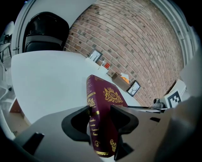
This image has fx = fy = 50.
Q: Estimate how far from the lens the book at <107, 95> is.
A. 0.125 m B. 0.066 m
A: A
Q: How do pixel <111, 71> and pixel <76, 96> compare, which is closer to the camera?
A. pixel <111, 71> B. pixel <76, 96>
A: B
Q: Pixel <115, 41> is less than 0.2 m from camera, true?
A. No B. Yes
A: A
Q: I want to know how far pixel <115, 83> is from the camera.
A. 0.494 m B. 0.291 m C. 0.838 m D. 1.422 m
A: A
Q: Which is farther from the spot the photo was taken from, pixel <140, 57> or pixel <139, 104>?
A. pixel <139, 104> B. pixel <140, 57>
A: A
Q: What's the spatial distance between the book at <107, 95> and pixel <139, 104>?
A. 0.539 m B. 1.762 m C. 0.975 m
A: C
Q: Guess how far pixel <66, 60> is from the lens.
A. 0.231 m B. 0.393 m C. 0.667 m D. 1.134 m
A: A
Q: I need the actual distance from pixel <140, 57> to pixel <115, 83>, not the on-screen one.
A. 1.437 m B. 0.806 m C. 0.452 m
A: C
